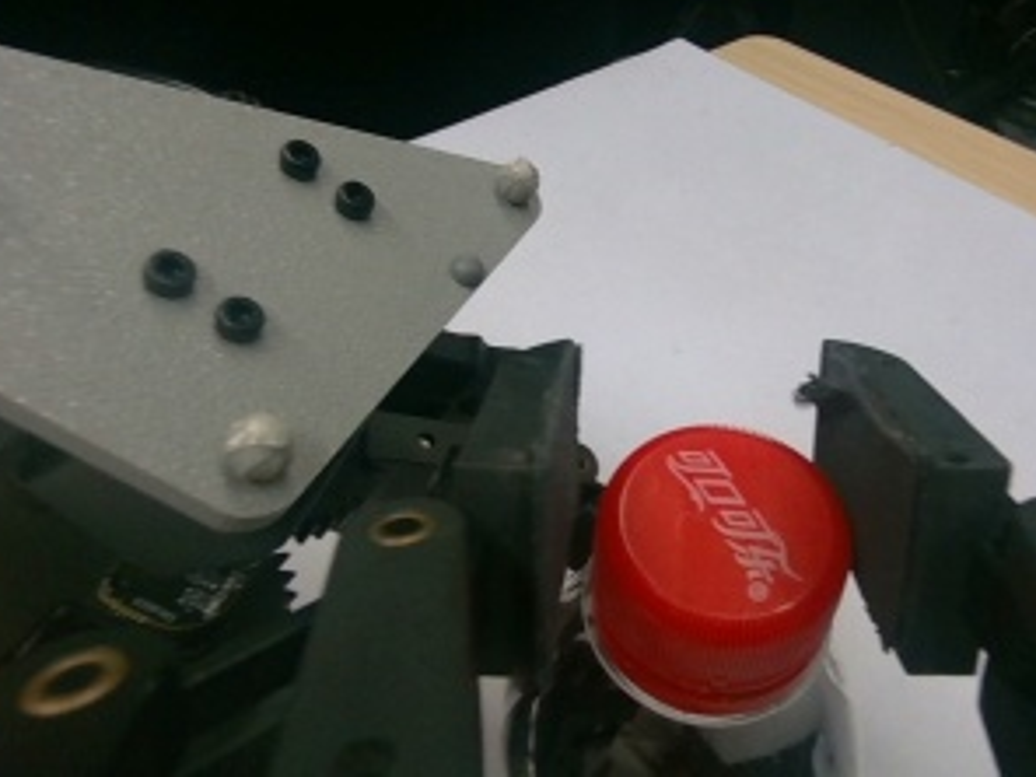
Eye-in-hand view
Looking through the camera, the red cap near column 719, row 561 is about 8.0 centimeters away.
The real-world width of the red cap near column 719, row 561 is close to 2.7 centimeters.
